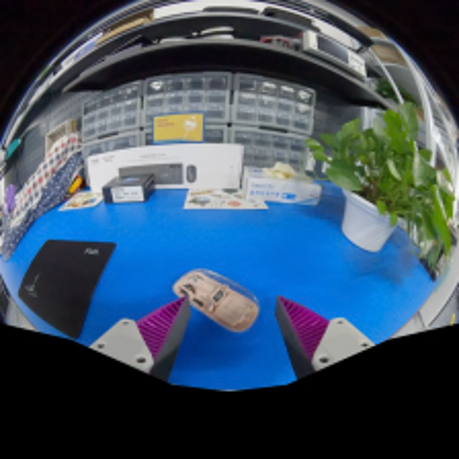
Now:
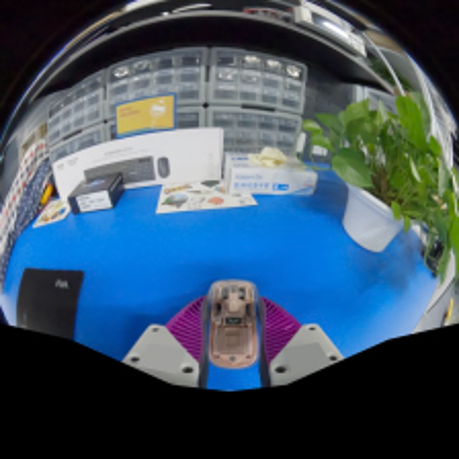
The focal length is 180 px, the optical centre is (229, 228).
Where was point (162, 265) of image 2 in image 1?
[187, 243]
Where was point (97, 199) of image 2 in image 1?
[131, 192]
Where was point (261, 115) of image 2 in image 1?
[275, 136]
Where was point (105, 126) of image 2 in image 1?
[141, 132]
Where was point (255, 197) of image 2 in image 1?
[267, 204]
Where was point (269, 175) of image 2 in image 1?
[279, 185]
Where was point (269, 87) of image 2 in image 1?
[283, 110]
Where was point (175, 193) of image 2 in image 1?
[199, 196]
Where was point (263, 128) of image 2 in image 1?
[277, 147]
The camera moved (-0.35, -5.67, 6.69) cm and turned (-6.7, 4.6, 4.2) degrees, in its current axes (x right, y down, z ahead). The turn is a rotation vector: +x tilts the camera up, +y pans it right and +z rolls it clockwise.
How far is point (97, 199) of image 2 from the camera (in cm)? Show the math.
Same point in image 1: (131, 192)
Lens distortion: too large to triangulate
Depth ≈ 32.5 cm
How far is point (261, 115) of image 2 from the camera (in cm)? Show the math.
Same point in image 1: (275, 136)
Lens distortion: too large to triangulate
Depth ≈ 42.5 cm
